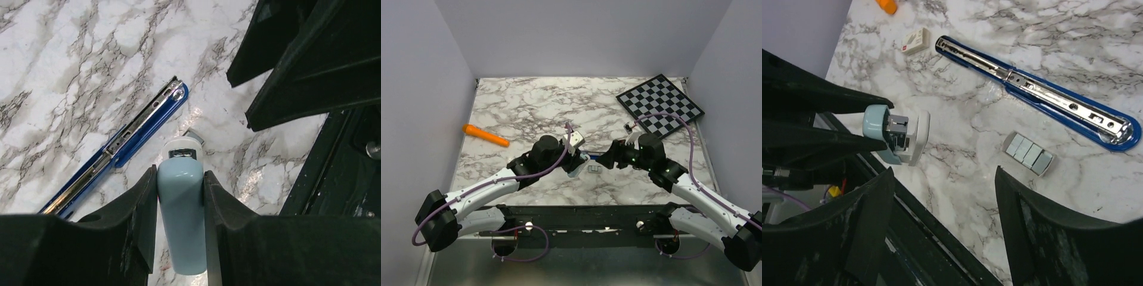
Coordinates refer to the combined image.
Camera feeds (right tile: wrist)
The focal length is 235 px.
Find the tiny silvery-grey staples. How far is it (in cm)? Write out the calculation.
Position in the image: (1029, 153)
Edges: (1025, 166), (1038, 146)
Apparent size = √((1038 - 1025)² + (166 - 146)²) = 24 px
True size ≈ 2.7 cm
Depth = focal length × true size / apparent size = 235 × 2.7 / 24 = 26.4 cm
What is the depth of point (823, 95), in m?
0.168
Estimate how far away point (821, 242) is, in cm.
6.6
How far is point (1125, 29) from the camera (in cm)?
23.6
